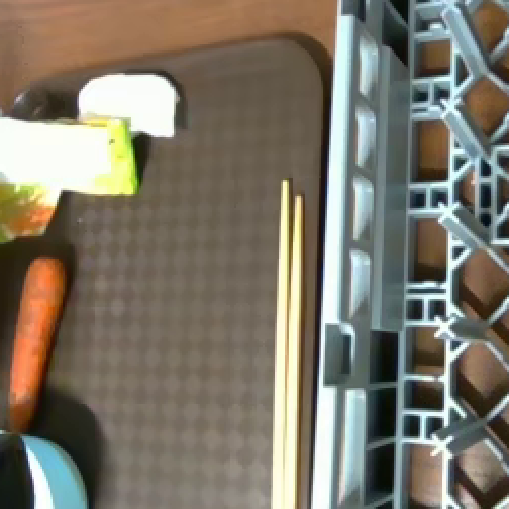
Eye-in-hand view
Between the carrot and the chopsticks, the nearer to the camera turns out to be the chopsticks.
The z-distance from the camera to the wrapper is 492 mm.
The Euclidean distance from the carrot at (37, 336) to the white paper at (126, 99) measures 189 mm.
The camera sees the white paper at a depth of 485 mm.
